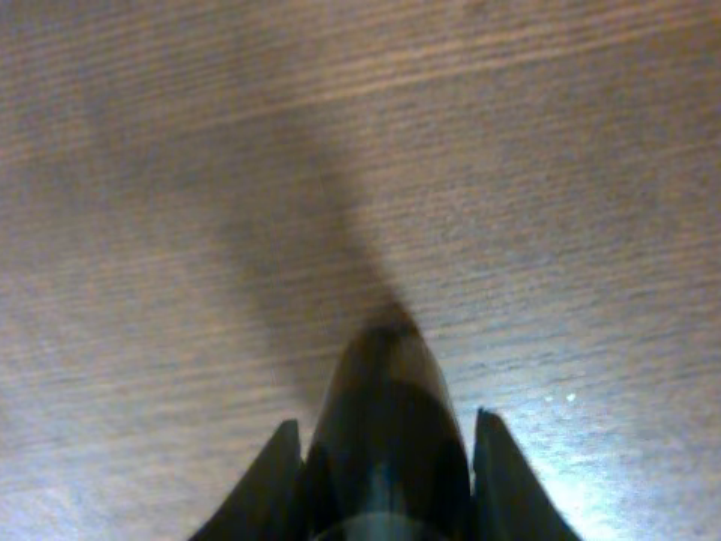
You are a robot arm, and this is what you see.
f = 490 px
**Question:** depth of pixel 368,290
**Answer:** 6.0 inches

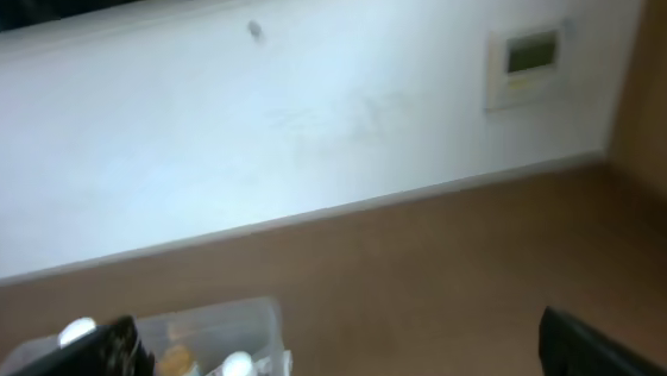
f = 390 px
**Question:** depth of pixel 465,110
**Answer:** 26.6 inches

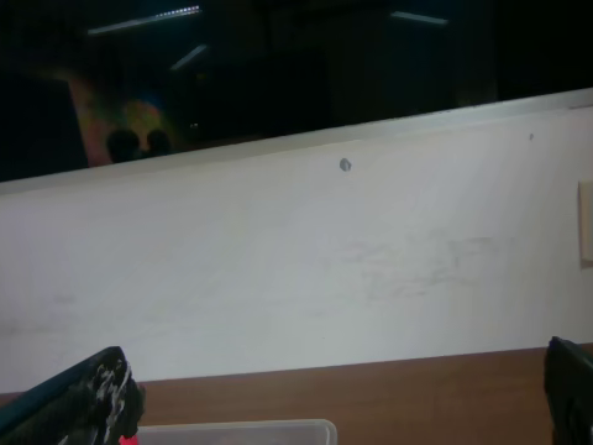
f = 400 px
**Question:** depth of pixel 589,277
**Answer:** 23.8 inches

